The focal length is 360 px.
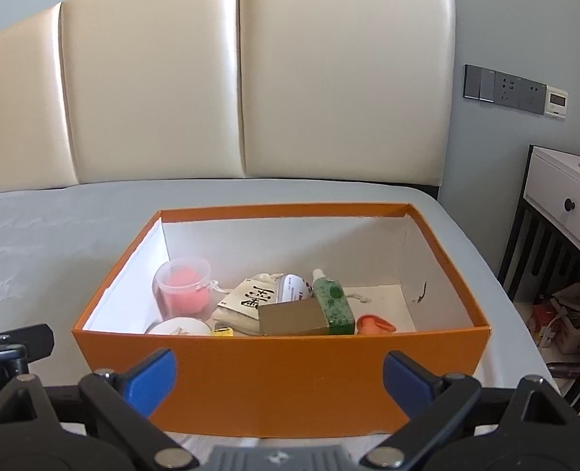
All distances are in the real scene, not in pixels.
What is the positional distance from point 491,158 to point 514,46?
318mm

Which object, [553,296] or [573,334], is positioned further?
[553,296]

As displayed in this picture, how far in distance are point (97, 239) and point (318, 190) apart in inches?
17.88

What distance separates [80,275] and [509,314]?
615mm

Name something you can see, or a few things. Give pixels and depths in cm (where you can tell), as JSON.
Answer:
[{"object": "tan box", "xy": [291, 319], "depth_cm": 31.2}, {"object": "pink ball", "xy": [182, 288], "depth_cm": 36.5}, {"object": "white round dish", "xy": [180, 327]}, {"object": "green bottle", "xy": [332, 302], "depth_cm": 35.4}, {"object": "orange box", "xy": [276, 377], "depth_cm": 22.4}]

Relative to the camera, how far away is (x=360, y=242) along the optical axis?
41.7 centimetres

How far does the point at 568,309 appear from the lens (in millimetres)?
786

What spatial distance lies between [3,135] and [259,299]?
0.988 meters

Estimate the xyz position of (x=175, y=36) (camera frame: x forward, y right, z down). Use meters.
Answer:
(0.685, -0.248, -0.447)

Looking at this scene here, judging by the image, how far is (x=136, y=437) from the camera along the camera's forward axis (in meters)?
0.057

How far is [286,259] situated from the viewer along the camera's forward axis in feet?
1.411

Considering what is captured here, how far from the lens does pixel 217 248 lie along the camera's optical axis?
0.423 m

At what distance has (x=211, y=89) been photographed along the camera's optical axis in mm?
741

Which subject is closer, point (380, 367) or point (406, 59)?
point (380, 367)

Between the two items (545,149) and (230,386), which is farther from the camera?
(545,149)

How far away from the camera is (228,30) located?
0.684 metres

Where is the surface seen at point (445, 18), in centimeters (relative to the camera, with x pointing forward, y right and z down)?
(62.0, 33.2, -47.2)

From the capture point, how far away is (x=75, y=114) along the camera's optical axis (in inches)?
30.39
